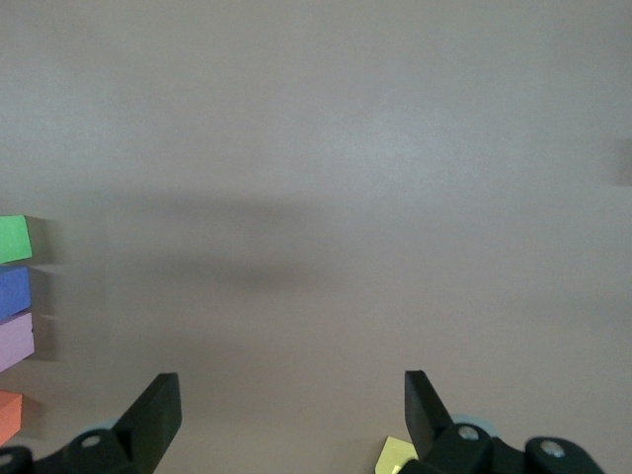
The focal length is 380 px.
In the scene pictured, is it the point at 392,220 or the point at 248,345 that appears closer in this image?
the point at 392,220

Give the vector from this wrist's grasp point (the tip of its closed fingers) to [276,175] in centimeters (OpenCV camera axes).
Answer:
(-4.3, -14.3, 33.8)

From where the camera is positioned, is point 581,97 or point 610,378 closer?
point 581,97

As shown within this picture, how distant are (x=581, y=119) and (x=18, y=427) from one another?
89.6 cm

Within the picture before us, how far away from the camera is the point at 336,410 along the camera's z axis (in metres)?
0.55

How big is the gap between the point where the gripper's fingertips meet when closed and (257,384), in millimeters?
422

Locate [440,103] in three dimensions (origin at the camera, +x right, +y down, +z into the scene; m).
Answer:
(0.155, -0.171, 0.482)

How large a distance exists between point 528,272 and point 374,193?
23.5cm

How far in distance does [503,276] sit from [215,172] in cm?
40.9

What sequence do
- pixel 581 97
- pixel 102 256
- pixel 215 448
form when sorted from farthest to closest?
pixel 215 448
pixel 102 256
pixel 581 97

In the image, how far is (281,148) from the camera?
0.50 metres

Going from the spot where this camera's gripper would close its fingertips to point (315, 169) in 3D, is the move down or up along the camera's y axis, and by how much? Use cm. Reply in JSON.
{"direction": "up", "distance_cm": 15.0}

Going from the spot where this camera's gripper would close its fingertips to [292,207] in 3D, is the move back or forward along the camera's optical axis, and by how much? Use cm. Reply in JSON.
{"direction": "forward", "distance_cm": 34.4}

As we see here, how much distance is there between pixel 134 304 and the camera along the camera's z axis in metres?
0.54

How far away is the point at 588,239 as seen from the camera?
502 mm

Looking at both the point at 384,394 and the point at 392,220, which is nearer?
the point at 392,220

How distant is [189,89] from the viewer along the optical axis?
0.49m

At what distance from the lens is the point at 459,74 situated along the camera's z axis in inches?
18.71

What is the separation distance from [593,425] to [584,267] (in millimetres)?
237

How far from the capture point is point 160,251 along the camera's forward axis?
0.52m

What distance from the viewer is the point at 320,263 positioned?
1.703 ft

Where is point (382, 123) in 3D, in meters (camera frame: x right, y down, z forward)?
(0.082, -0.147, 0.488)

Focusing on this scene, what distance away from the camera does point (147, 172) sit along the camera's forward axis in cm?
50.6

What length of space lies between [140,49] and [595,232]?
0.64 meters

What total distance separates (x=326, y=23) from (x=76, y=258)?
45.9cm

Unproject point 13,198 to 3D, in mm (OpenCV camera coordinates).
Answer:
(-417, -54, 518)

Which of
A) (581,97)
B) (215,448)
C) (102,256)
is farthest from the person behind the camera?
(215,448)
